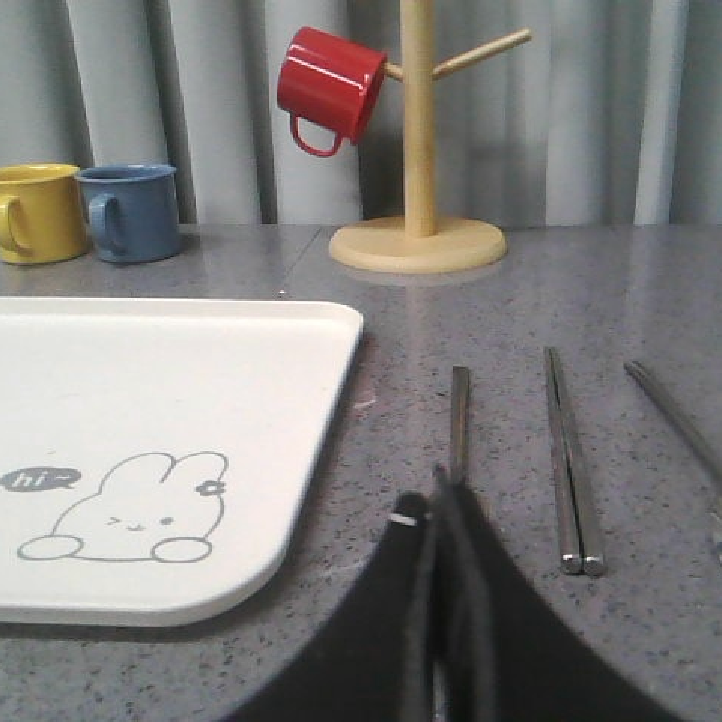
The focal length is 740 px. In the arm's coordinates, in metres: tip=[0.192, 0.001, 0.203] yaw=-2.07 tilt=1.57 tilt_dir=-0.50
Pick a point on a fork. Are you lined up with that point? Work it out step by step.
Fork: at (462, 414)
Where the gripper would land if lowered straight down: below the image
Error right in the image ≈ 0.010 m
Error up in the image ≈ 0.215 m
Image right, in the arm's axes = (cos(yaw), sin(yaw)) = (cos(-2.07), sin(-2.07)) = (-0.479, -0.878)
Image up, in the arm's axes = (-sin(yaw), cos(yaw)) = (0.878, -0.479)
Move = error right × image right + error up × image up = 0.010 × (-0.479, -0.878) + 0.215 × (0.878, -0.479) = (0.184, -0.112) m
New position = tip + move = (0.192, 0.001) + (0.184, -0.112) = (0.376, -0.111) m
Distance to move = √(0.184² + (-0.112)²) = 0.215 m
Lined up (within 0.02 m)? 0.215 ≥ 0.02, so no
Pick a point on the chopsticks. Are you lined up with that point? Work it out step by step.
Chopsticks: at (567, 459)
Where the gripper would land if lowered straight down: below the image
Error right in the image ≈ 0.053 m
Error up in the image ≈ 0.177 m
Image right, in the arm's axes = (cos(yaw), sin(yaw)) = (cos(-2.07), sin(-2.07)) = (-0.479, -0.878)
Image up, in the arm's axes = (-sin(yaw), cos(yaw)) = (0.878, -0.479)
Move = error right × image right + error up × image up = 0.053 × (-0.479, -0.878) + 0.177 × (0.878, -0.479) = (0.130, -0.131) m
New position = tip + move = (0.192, 0.001) + (0.130, -0.131) = (0.322, -0.130) m
Distance to move = √(0.130² + (-0.131)²) = 0.185 m
Lined up (within 0.02 m)? 0.185 ≥ 0.02, so no
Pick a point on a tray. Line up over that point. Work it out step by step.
Tray: at (145, 390)
Where the gripper would land if lowered straight down: below the image
Error right in the image ≈ -0.148 m
Error up in the image ≈ 0.243 m
Image right, in the arm's axes = (cos(yaw), sin(yaw)) = (cos(-2.07), sin(-2.07)) = (-0.479, -0.878)
Image up, in the arm's axes = (-sin(yaw), cos(yaw)) = (0.878, -0.479)
Move = error right × image right + error up × image up = -0.148 × (-0.479, -0.878) + 0.243 × (0.878, -0.479) = (0.284, 0.014) m
New position = tip + move = (0.192, 0.001) + (0.284, 0.014) = (0.476, 0.015) m
Distance to move = √(0.284² + 0.014²) = 0.284 m
Lined up before moving (within 0.02 m)? 0.284 ≥ 0.02, so no
